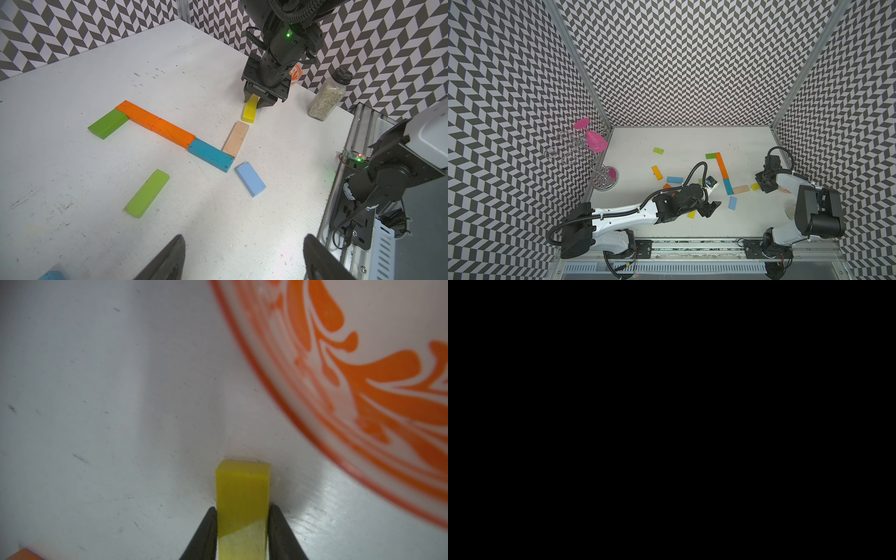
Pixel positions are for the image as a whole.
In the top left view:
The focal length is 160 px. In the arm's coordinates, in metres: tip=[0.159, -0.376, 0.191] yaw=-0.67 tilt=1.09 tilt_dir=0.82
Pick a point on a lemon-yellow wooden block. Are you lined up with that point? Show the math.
Lemon-yellow wooden block: pixel (250, 113)
Spot straight below the gripper: (221, 255)
Offset right in the image ≈ 0.056 m
Offset up in the image ≈ 0.273 m
Image right, in the arm's axes = (cos(yaw), sin(yaw)) = (cos(-0.67), sin(-0.67)) = (0.784, -0.621)
Image up, in the arm's axes = (-sin(yaw), cos(yaw)) = (0.621, 0.784)
Move = offset right × image right + offset up × image up = 0.056 × (0.784, -0.621) + 0.273 × (0.621, 0.784) = (0.213, 0.179) m
Goal = tip + move = (0.159, -0.376) + (0.213, 0.179) = (0.372, -0.197) m
Length of the move = √(0.213² + 0.179²) = 0.278 m
Lined up (within 0.02 m)? 0.278 ≥ 0.02, so no
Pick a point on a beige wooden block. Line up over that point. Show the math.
Beige wooden block: pixel (235, 139)
Spot straight below the gripper: (221, 255)
Offset right in the image ≈ 0.021 m
Offset up in the image ≈ 0.198 m
Image right, in the arm's axes = (cos(yaw), sin(yaw)) = (cos(-0.67), sin(-0.67)) = (0.784, -0.621)
Image up, in the arm's axes = (-sin(yaw), cos(yaw)) = (0.621, 0.784)
Move = offset right × image right + offset up × image up = 0.021 × (0.784, -0.621) + 0.198 × (0.621, 0.784) = (0.139, 0.142) m
Goal = tip + move = (0.159, -0.376) + (0.139, 0.142) = (0.298, -0.234) m
Length of the move = √(0.139² + 0.142²) = 0.199 m
Lined up before moving (within 0.02 m)? 0.199 ≥ 0.02, so no
